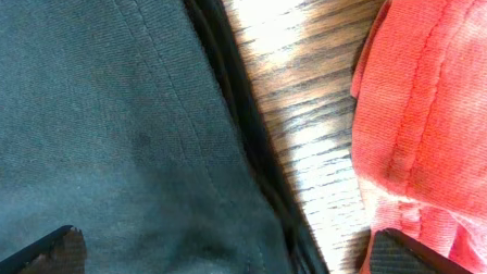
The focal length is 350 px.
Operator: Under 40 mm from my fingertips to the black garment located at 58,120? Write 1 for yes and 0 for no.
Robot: 0
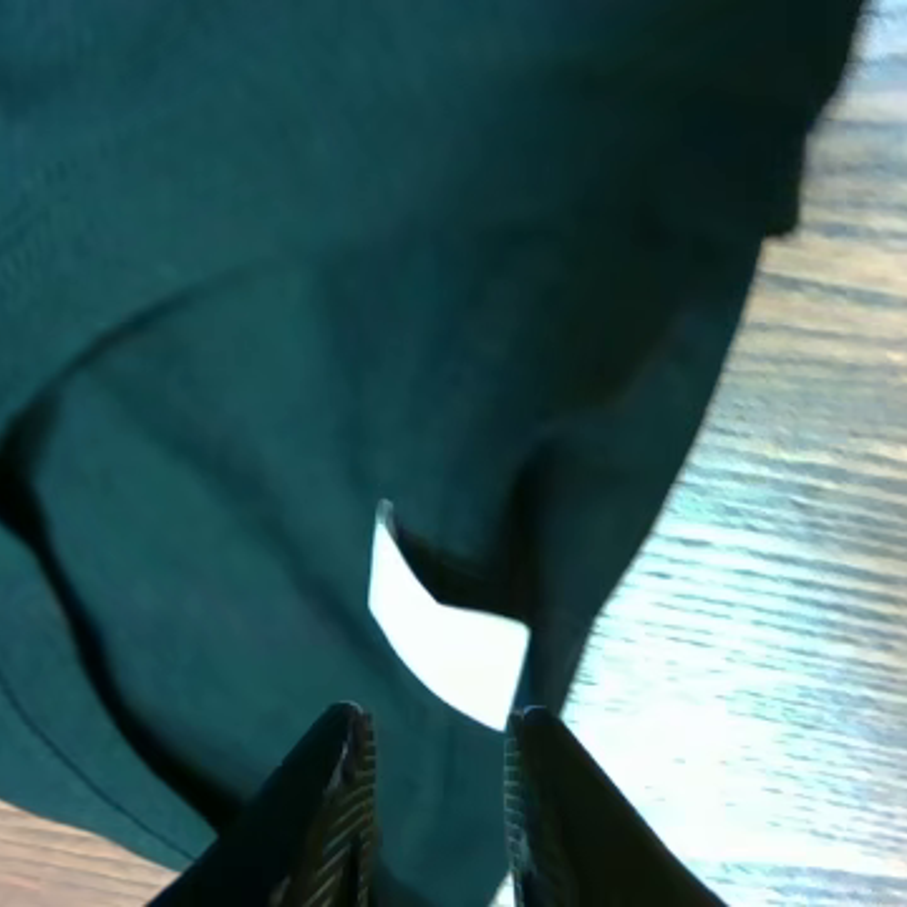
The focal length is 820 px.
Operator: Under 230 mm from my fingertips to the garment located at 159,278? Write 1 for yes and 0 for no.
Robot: 1
